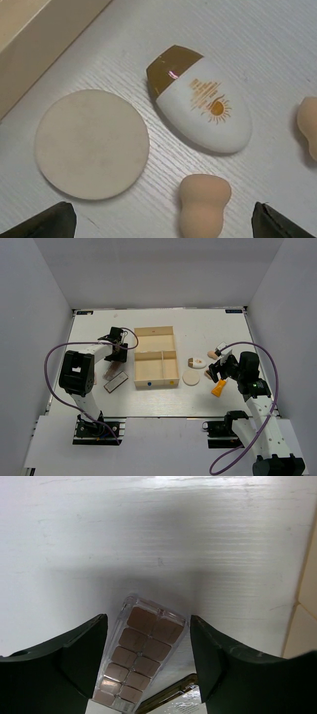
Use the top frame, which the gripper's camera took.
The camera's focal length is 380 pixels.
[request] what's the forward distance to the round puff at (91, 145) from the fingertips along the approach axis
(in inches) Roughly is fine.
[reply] Close to 5 inches.
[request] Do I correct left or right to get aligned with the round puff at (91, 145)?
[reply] That's left.
